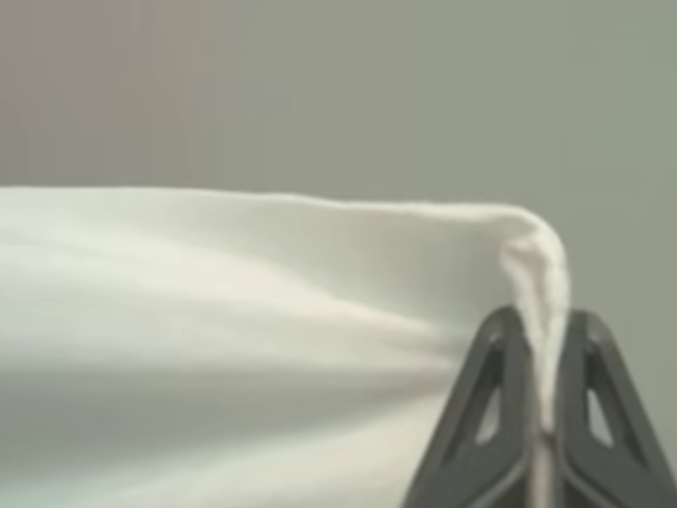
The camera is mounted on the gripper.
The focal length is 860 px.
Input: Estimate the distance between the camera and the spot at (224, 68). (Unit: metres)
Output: 0.219 metres
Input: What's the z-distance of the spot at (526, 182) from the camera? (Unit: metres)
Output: 0.213 metres
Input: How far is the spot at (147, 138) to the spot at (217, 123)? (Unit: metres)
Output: 0.018 metres
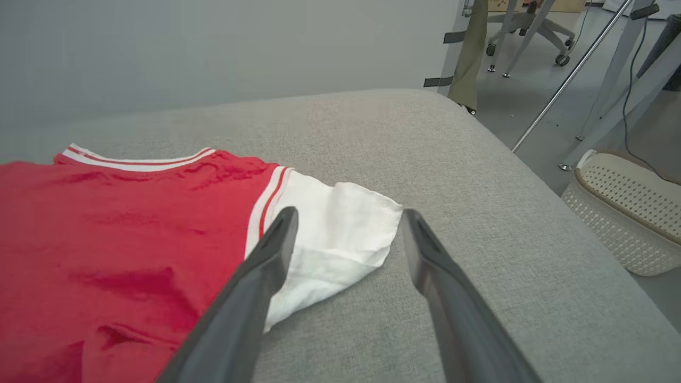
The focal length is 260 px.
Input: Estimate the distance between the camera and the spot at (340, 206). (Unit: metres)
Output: 0.213 metres
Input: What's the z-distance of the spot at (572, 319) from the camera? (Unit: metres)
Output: 0.173 metres
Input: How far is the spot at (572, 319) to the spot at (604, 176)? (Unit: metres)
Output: 0.695 metres
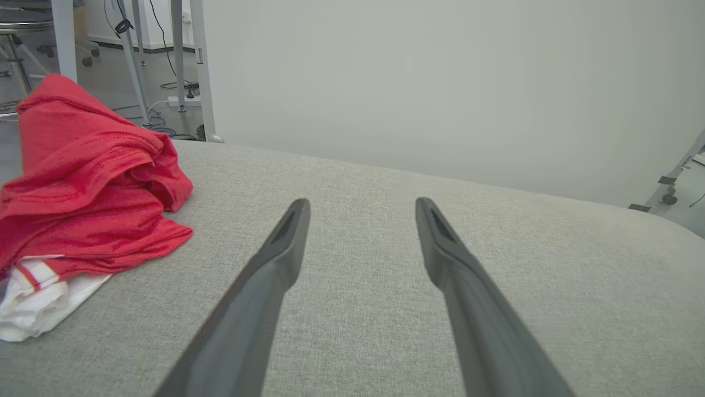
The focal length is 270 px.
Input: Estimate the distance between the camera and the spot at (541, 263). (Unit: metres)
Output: 0.296 metres
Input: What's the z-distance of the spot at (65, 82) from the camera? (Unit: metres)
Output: 0.226 metres
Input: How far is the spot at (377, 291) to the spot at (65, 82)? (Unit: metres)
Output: 0.333 metres
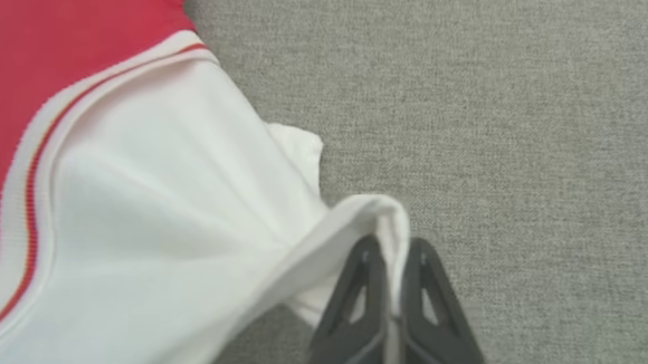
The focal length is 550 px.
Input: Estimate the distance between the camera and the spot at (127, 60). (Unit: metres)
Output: 0.184 metres
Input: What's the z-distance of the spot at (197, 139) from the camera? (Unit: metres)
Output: 0.157 metres
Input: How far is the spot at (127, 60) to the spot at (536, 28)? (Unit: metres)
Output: 0.151 metres
